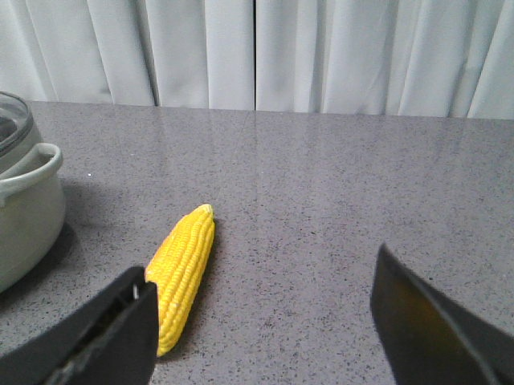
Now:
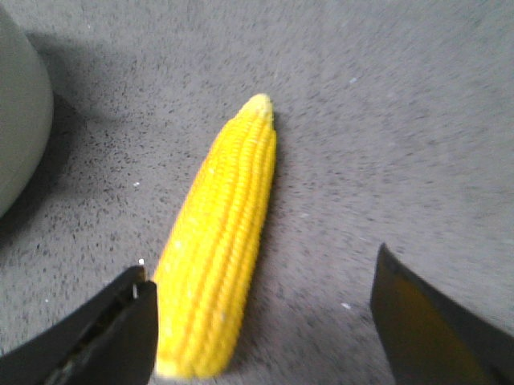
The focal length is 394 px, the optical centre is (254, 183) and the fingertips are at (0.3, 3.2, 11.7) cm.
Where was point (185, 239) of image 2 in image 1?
[154, 268]
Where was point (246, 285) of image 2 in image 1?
[191, 296]
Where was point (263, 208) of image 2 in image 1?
[204, 259]
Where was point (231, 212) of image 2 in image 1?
[184, 256]
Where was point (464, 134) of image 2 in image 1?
[332, 228]
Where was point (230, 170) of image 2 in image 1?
[184, 235]
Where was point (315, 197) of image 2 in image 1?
[239, 263]
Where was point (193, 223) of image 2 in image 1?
[159, 261]
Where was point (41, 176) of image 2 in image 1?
[48, 258]
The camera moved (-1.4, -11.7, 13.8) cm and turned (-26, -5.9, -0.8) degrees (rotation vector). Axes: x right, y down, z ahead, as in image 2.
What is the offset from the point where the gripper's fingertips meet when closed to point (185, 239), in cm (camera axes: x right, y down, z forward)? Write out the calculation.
Same point in image 1: (154, 268)
Lens distortion: small
Corrected for the turn = (154, 268) rotated by (26, 5.9, 0.8) degrees = (196, 85)
Shift in y = 85 − 239 = -154 px
Pixels from centre = 85 − 183 = -98 px
Depth = (focal length × move down − pixels from centre × move ahead) / shift = (394 × (-11.7) − (-98) × 13.8) / (-154) = (-4609.8 − (-1352.4)) / (-154) = -3257.4 / (-154) = 21.2 cm
Right of the camera = (x − centre x) × depth / focal length = (185 − 254) × 21.2 / 394 = -3.7 cm
Down from the camera = (y − centre y) × depth / focal length = (239 − 183) × 21.2 / 394 = 3.0 cm
Offset = (right, down, depth) − fingertips = (-3.7, 3.0, 21.2) − (0.3, 3.2, 11.7) = (-4.0, -0.2, 9.5) cm
Would closing now pinch that exact spot? no
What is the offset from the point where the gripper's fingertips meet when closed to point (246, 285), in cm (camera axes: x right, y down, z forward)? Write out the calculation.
Same point in image 1: (191, 296)
Lens distortion: small
Corrected for the turn = (191, 296) rotated by (26, 5.9, 0.8) degrees = (233, 113)
Shift in y = 113 − 285 = -172 px
Pixels from centre = 113 − 183 = -70 px
Depth = (focal length × move down − pixels from centre × move ahead) / shift = (394 × (-11.7) − (-70) × 13.8) / (-172) = (-4609.8 − (-966)) / (-172) = -3643.8 / (-172) = 21.2 cm
Right of the camera = (x − centre x) × depth / focal length = (246 − 254) × 21.2 / 394 = -0.4 cm
Down from the camera = (y − centre y) × depth / focal length = (285 − 183) × 21.2 / 394 = 5.5 cm
Offset = (right, down, depth) − fingertips = (-0.4, 5.5, 21.2) − (0.3, 3.2, 11.7) = (-0.7, 2.3, 9.5) cm
Would closing now pinch that exact spot? no
